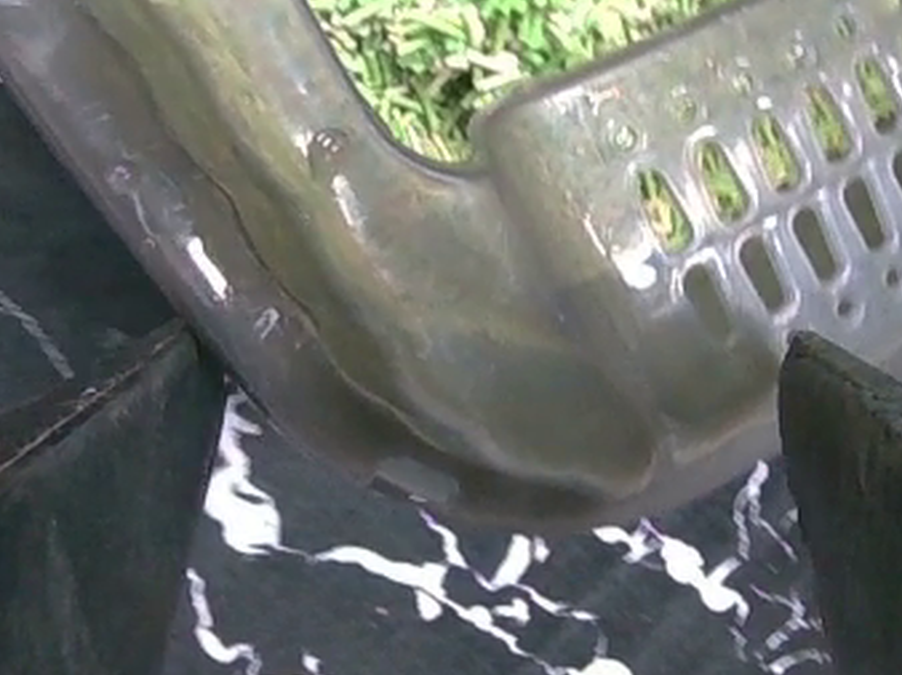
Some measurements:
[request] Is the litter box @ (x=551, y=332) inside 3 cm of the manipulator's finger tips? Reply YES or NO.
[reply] YES
